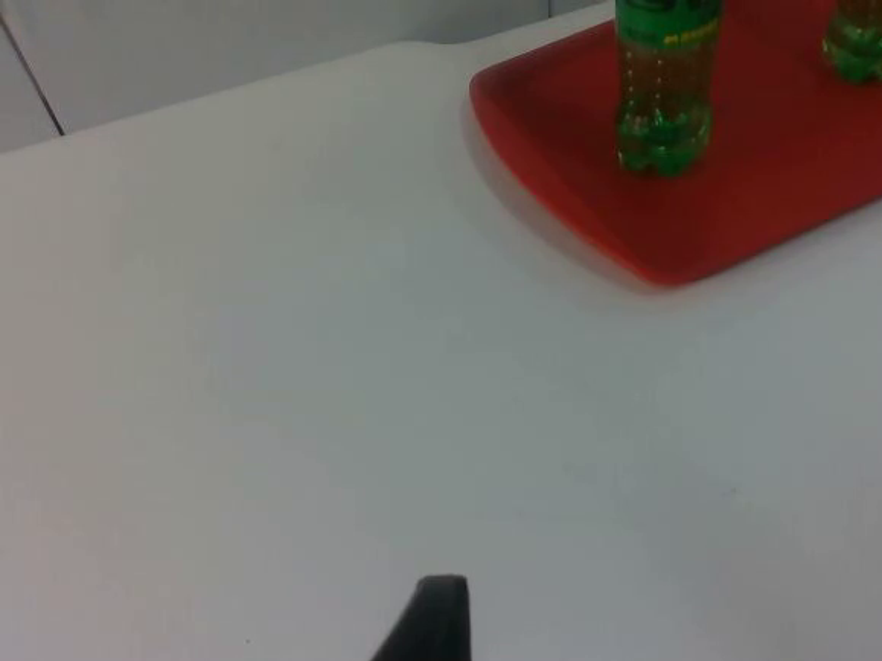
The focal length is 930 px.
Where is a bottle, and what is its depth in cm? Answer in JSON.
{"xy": [664, 37], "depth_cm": 52.6}
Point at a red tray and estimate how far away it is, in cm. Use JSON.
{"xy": [808, 148], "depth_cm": 61.5}
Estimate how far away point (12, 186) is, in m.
0.667
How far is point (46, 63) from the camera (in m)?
0.655
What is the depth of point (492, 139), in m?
0.625
